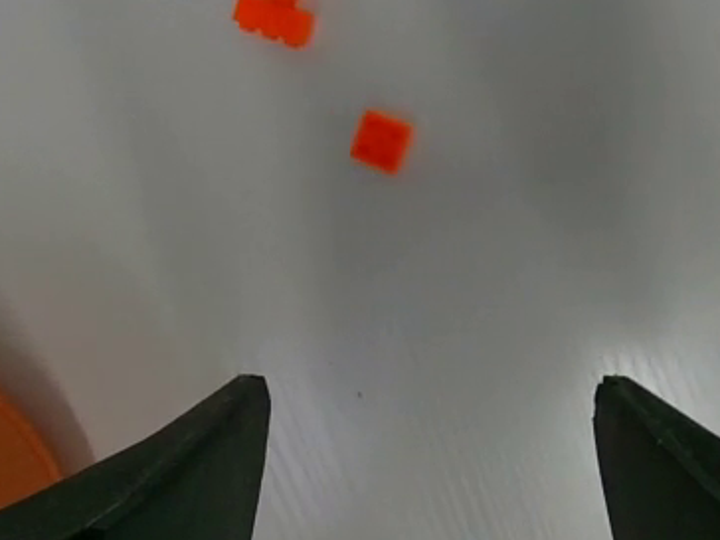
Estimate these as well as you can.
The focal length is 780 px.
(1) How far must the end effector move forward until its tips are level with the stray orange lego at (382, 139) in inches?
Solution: 4.6
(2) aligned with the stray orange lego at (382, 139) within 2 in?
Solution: Yes
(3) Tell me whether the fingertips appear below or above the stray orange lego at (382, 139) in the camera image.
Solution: Below
